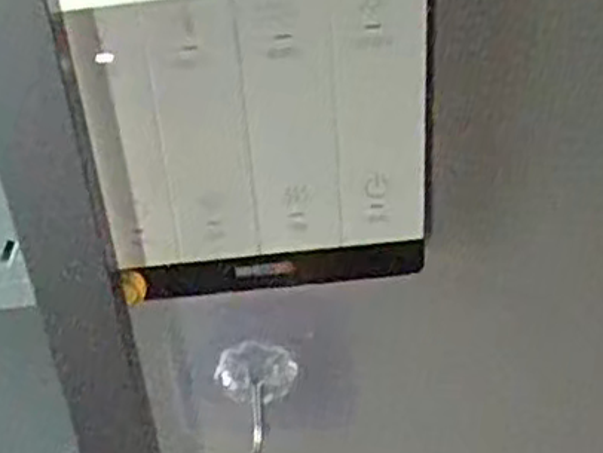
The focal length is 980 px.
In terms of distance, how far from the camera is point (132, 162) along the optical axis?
239 mm

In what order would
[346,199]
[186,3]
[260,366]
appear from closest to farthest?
[186,3], [346,199], [260,366]

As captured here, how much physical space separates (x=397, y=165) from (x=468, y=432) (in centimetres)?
12.1

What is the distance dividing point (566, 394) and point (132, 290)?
5.83 inches

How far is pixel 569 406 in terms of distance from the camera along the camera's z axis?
1.067 ft

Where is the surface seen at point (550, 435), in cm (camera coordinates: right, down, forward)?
(8.2, 6.9, 33.2)

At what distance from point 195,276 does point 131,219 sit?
1.00 inches

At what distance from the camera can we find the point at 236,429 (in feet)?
1.045

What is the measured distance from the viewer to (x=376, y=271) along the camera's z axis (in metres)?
0.265

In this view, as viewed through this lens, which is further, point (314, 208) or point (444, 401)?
point (444, 401)

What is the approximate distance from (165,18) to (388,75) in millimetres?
53

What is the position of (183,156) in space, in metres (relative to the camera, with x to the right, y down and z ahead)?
(-0.029, -0.017, 0.238)

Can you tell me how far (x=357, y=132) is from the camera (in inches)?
9.39

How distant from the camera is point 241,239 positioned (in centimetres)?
25.5

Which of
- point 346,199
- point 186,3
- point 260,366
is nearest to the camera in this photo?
point 186,3

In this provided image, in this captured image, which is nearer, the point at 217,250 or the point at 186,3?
the point at 186,3

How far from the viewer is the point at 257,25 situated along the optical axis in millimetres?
218

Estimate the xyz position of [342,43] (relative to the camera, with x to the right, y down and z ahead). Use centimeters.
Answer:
(0.9, -4.1, 22.3)

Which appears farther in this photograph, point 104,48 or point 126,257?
point 126,257

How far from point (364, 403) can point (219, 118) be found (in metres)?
0.126

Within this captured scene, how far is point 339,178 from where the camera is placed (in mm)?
246

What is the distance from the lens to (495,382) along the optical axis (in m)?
0.318

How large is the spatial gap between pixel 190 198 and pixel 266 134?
1.04 inches
